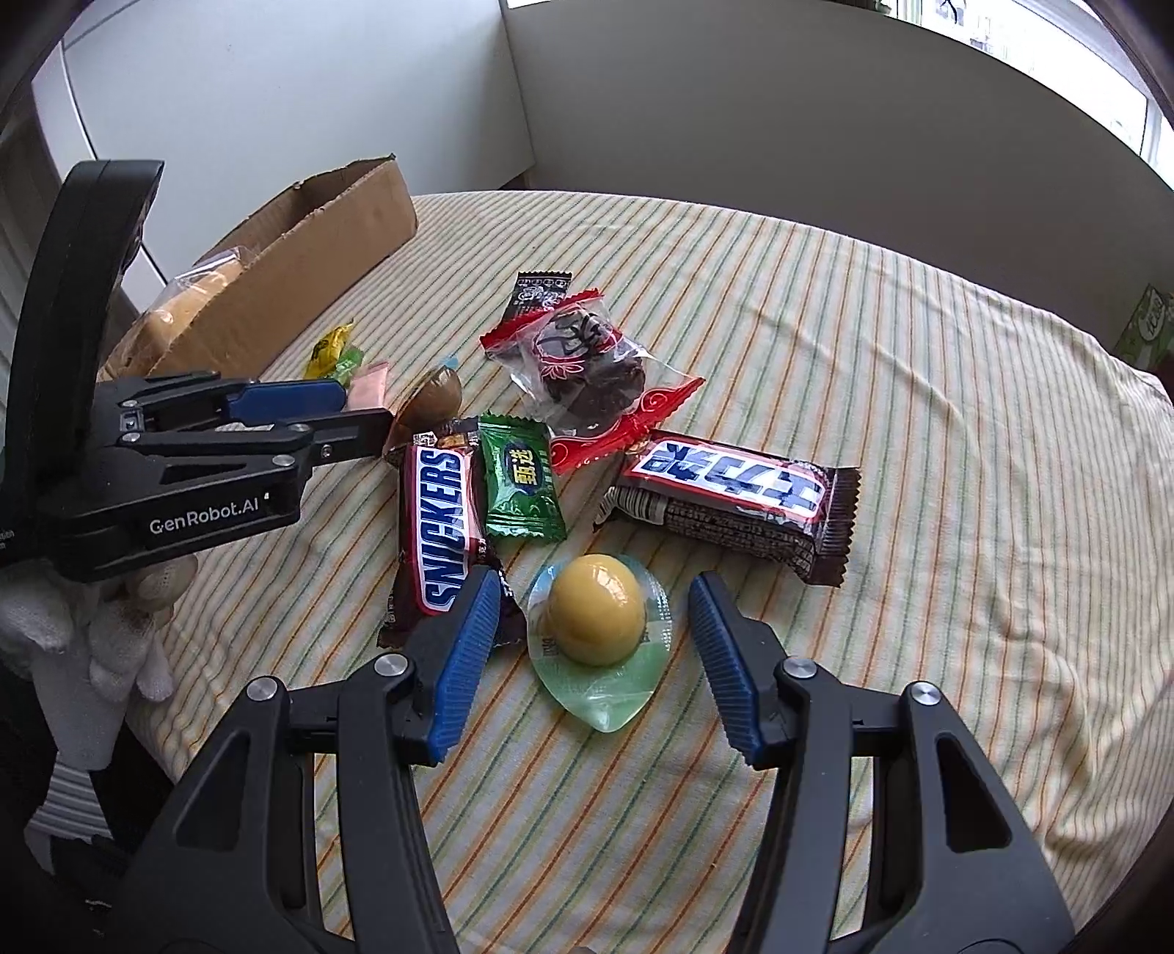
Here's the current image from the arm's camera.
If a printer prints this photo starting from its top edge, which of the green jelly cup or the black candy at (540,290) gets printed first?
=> The black candy.
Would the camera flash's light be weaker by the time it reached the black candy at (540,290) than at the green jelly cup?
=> Yes.
